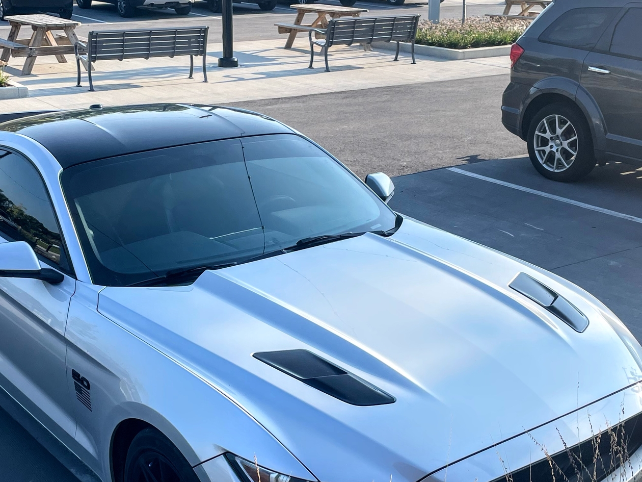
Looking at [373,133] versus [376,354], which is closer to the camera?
[376,354]

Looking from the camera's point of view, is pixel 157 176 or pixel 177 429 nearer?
pixel 177 429

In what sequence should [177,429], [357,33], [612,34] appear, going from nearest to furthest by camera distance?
[177,429], [612,34], [357,33]

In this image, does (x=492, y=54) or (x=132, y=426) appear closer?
(x=132, y=426)

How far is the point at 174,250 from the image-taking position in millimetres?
4462

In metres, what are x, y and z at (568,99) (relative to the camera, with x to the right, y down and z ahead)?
(2.50, -1.42, 10.08)

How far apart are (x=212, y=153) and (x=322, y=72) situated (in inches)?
523

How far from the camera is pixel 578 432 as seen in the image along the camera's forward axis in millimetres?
3454

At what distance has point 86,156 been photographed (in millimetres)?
4784

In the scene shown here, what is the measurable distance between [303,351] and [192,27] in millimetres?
14854

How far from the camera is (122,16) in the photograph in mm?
26941

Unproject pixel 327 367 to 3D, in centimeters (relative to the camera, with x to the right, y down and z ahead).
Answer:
(2, 45, 353)

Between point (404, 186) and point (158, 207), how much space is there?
18.9ft

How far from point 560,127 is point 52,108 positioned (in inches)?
297

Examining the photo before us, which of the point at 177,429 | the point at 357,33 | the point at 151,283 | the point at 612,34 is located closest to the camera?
the point at 177,429

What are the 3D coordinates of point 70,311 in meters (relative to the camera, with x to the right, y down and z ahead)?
(-1.08, 0.30, 4.20)

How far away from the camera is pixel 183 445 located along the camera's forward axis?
3398 millimetres

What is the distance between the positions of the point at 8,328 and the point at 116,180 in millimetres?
895

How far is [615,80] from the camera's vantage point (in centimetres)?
959

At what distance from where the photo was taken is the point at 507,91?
35.5 ft

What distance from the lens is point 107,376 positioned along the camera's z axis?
3877mm

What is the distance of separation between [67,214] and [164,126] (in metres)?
0.90

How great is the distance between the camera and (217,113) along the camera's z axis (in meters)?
5.56
